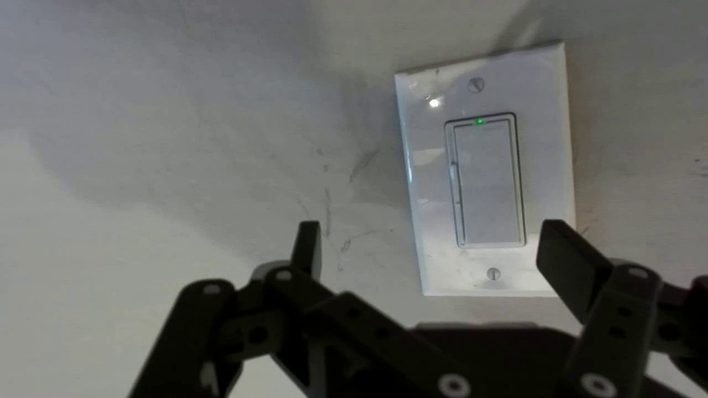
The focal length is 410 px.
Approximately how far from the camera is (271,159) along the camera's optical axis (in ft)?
0.809

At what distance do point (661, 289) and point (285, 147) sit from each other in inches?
7.45

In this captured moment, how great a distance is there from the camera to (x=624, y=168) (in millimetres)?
190

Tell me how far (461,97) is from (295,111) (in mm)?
93

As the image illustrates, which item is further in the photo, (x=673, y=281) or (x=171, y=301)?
(x=171, y=301)

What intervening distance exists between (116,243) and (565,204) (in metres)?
0.300

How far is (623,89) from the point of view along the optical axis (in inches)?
7.24

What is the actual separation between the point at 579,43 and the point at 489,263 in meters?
0.112

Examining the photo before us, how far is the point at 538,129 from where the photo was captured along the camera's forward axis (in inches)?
7.56

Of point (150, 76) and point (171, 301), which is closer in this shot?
point (150, 76)

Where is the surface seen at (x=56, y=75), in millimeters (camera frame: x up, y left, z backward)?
(88, 210, -285)

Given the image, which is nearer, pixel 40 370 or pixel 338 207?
pixel 338 207

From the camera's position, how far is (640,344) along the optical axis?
0.271ft

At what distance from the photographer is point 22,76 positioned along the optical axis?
29.5 centimetres

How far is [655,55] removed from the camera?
0.178 meters

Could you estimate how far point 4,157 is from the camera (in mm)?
319

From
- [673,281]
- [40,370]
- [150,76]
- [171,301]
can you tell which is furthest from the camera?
[40,370]

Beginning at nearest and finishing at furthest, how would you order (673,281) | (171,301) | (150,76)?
(673,281)
(150,76)
(171,301)

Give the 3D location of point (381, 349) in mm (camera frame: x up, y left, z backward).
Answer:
(-30, -5, -81)

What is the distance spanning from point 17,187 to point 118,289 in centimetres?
11.7

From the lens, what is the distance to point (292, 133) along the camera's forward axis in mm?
239

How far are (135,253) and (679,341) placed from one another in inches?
12.33

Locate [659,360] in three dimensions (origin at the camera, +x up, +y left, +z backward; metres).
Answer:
(-0.080, -0.151, -0.203)
